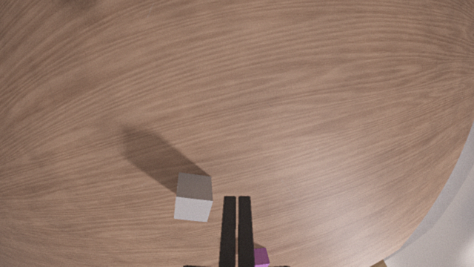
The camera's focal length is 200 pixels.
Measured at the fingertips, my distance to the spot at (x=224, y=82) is 3 inches.
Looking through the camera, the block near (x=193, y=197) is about 5 inches away.
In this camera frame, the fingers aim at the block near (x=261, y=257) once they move down.
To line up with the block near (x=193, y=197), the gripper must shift left.
